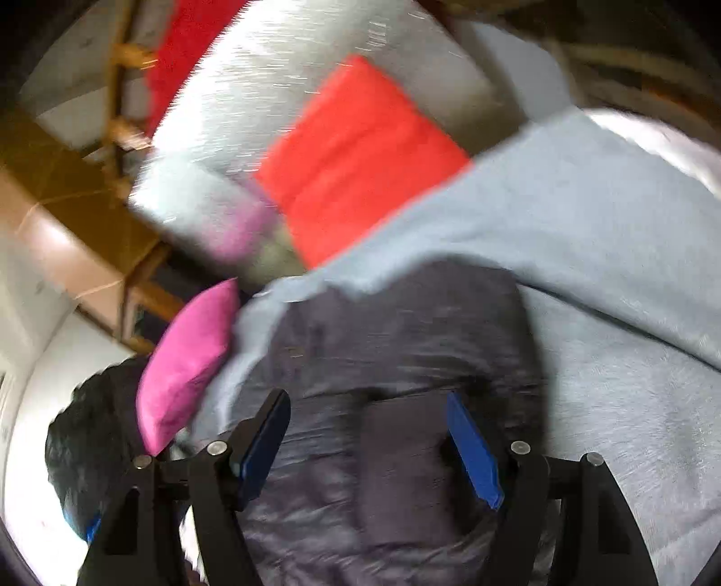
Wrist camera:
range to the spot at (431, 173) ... 41.2 centimetres
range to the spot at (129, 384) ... 59.2 centimetres
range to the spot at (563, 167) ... 20.2 centimetres
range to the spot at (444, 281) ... 20.6 centimetres
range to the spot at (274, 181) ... 59.1 centimetres
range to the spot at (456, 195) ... 30.6 centimetres
